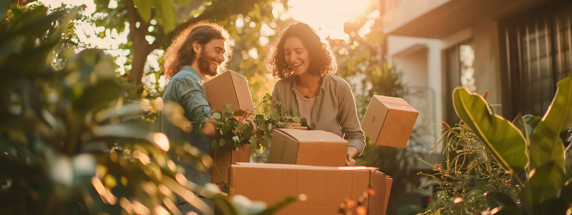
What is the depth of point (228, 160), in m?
2.445
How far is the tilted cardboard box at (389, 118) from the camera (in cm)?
293.6
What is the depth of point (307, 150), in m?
2.221
